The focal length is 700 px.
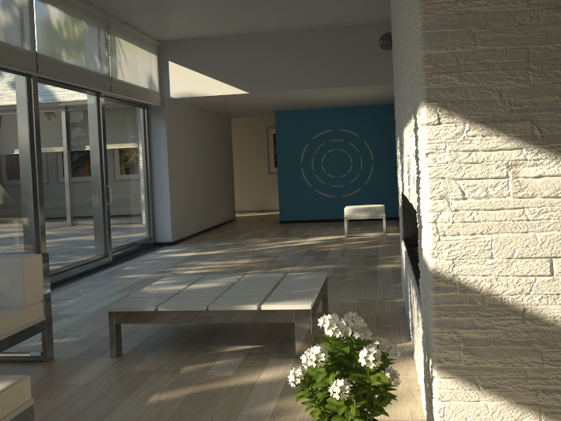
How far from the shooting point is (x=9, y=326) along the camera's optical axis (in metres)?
3.76

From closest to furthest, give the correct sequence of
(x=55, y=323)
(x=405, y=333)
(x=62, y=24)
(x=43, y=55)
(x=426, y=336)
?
(x=426, y=336), (x=405, y=333), (x=55, y=323), (x=43, y=55), (x=62, y=24)

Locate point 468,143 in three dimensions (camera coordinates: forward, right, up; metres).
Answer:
(2.34, 0.62, 0.22)

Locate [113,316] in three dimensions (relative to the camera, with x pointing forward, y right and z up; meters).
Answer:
(4.20, -1.00, -0.63)

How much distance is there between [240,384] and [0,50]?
391 centimetres

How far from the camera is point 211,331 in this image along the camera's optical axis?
4.83 metres

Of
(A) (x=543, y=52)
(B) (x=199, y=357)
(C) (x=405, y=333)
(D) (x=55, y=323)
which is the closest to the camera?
(A) (x=543, y=52)

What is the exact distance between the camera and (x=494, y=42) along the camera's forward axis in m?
2.30

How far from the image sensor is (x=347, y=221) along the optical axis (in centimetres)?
1114

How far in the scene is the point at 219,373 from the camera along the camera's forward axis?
3.83 meters

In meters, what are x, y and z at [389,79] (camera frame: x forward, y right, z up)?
(9.91, 1.54, 1.85)

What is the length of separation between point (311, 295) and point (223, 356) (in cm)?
65

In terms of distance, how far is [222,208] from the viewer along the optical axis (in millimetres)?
13929

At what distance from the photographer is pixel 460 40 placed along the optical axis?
2314mm

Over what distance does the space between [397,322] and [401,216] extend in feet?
3.38

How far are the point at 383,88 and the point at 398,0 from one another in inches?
252

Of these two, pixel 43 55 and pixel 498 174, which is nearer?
pixel 498 174

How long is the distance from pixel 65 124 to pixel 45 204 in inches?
39.7

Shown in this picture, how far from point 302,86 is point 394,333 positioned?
6.10 m

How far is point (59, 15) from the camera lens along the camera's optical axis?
706cm

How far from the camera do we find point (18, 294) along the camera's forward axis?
391cm

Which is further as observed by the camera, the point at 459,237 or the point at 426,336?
the point at 426,336

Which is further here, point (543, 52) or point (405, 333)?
point (405, 333)
